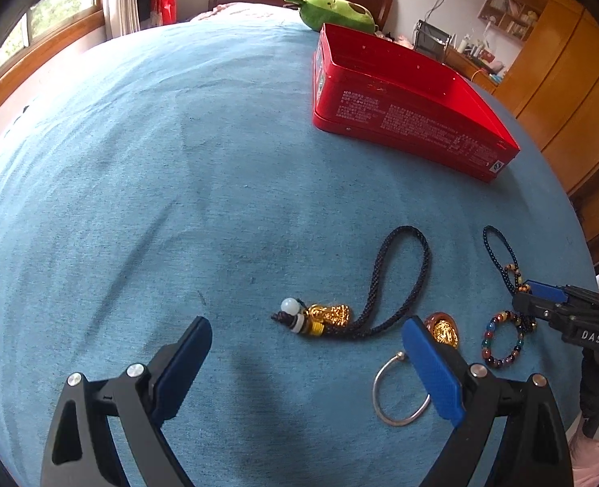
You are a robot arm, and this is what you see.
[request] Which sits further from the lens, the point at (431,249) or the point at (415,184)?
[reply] point at (415,184)
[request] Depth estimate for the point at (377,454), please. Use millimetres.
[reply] 103
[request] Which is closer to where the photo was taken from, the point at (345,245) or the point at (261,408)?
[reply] point at (261,408)
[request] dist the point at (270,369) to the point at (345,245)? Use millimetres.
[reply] 92
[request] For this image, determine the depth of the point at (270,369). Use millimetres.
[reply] 121
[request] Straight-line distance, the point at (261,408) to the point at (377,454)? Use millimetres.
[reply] 77
